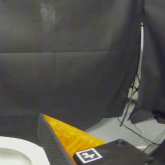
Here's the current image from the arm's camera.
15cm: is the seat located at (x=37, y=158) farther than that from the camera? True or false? True.
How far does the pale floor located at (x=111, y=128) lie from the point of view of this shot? Approximately 117.6cm.
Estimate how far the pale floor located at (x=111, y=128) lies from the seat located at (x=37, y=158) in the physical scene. Approximately 90.3cm.
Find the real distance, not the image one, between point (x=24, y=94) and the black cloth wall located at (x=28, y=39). Approximately 29.9cm.
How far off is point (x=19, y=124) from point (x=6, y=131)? Approximately 9.1cm.
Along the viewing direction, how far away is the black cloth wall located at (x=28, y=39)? Approximately 60.8cm.
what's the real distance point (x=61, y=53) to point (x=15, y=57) Approximately 21.8cm.
